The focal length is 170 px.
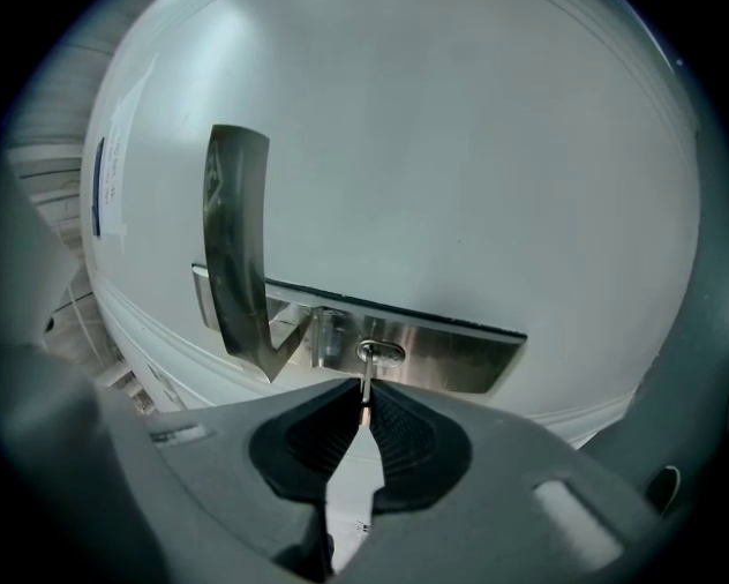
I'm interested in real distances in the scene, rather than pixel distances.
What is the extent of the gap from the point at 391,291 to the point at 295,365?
10.6 cm

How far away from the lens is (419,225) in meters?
0.085

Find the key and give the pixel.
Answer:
(367, 379)

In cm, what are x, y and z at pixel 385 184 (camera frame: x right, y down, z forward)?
(1.1, -5.4, 7.9)

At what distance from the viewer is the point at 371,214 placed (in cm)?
8.6

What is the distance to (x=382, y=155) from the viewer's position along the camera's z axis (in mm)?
74

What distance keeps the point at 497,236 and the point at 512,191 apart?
0.027 m

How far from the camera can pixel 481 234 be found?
0.081 meters

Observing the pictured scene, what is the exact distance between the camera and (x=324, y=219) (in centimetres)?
9.0

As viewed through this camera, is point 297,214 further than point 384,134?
Yes

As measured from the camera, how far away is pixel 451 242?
0.281ft

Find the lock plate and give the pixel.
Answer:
(452, 352)

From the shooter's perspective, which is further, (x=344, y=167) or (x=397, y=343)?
(x=397, y=343)

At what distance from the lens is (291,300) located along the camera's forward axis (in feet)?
0.375

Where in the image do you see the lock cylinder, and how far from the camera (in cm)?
(378,352), 12.7 cm

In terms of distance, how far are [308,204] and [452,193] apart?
0.252 feet

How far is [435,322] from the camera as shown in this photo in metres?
0.107

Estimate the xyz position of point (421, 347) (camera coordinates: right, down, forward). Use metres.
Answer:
(0.040, 0.039, 0.115)

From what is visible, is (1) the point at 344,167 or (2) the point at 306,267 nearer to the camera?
(1) the point at 344,167

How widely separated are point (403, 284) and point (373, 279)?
0.017m
